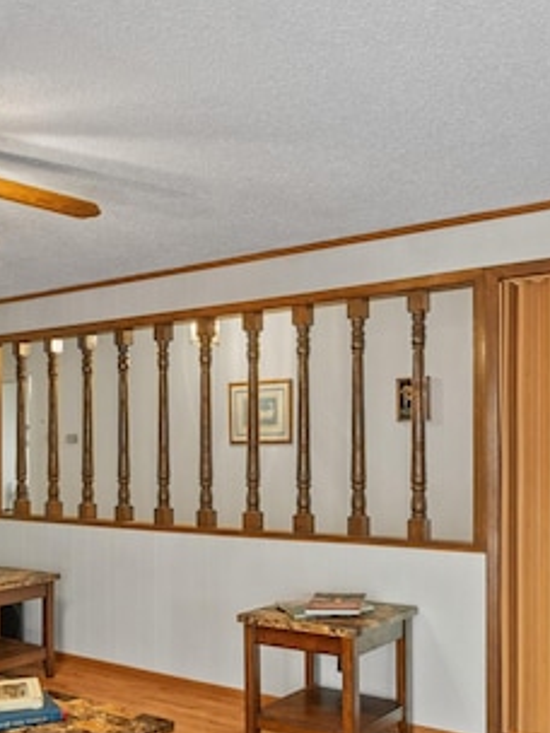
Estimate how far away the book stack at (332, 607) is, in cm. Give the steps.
Opposite edges: (302, 607), (371, 607)
True size ≈ 30.3 cm
Size in pixels = 371 - 302 = 69 px
Focal length ≈ 830 px
Depth = focal length * true size / size in pixels = 830 * 30.3 / 69 = 364.5 cm
